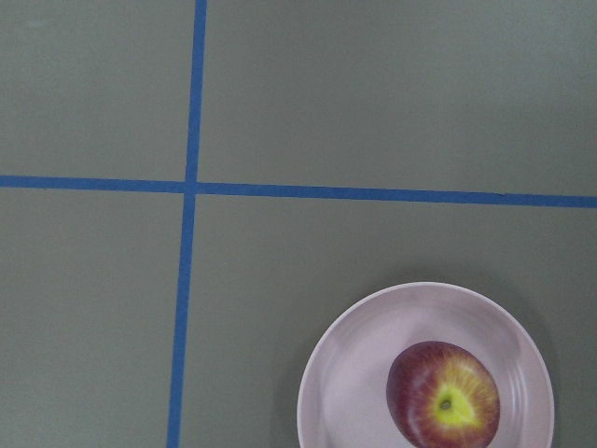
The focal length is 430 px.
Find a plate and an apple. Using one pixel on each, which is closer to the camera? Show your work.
Plate: at (342, 413), depth ≈ 35.5 cm
Apple: at (442, 397), depth ≈ 29.2 cm
Comparison: 29.2 < 35.5
Answer: apple
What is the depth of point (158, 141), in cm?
37.6
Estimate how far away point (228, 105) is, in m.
0.380
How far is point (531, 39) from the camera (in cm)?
39.0
